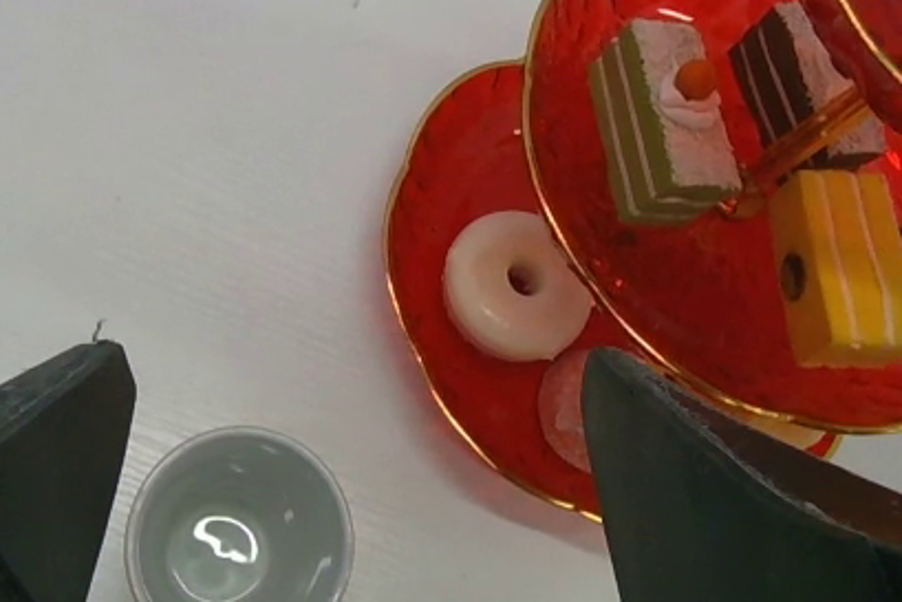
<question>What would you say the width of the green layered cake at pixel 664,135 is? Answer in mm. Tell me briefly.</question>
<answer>40 millimetres wide.</answer>
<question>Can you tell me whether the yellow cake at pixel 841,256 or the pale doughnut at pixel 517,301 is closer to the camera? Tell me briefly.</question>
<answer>The yellow cake is nearer.</answer>
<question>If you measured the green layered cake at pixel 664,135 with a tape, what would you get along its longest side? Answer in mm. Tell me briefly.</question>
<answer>73 millimetres.</answer>
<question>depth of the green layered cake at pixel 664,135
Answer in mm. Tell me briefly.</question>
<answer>I'd estimate 285 millimetres.</answer>
